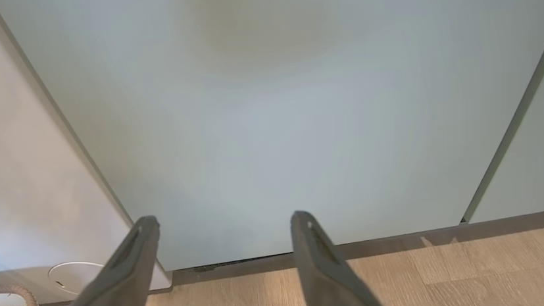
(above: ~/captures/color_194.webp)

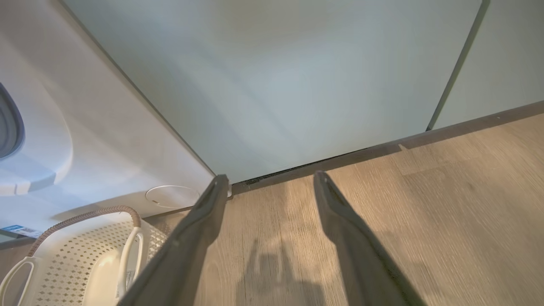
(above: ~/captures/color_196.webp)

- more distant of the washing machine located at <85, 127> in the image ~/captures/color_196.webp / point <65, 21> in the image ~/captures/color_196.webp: washing machine located at <85, 127> in the image ~/captures/color_196.webp
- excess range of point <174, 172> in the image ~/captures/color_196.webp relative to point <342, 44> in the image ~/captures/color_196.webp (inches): 5.7
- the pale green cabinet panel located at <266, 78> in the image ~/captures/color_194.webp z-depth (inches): 10.5
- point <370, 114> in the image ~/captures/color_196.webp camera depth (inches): 13.2
